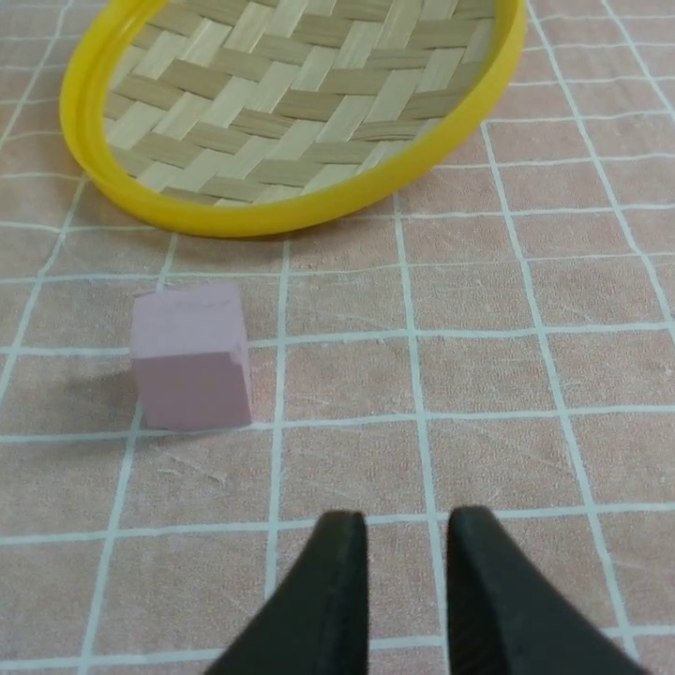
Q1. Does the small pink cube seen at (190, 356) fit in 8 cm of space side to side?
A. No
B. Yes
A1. B

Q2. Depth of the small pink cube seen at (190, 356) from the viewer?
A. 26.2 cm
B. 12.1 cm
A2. A

